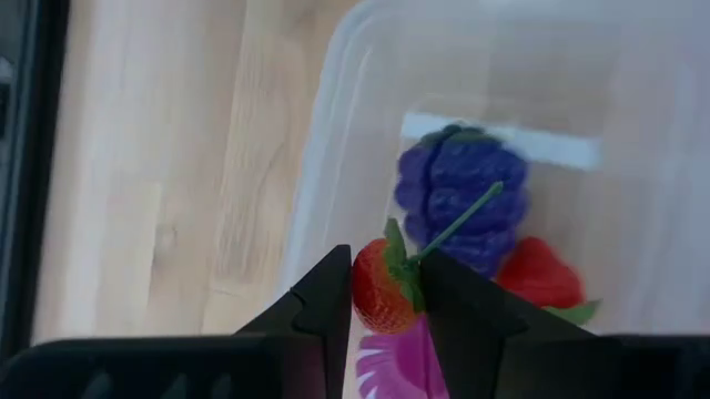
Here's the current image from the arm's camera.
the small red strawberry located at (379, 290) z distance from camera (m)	0.09
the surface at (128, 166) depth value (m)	0.24
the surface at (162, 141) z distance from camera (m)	0.23
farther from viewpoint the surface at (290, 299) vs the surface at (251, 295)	surface at (251, 295)
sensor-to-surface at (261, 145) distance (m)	0.20
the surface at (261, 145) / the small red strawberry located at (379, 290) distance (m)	0.14
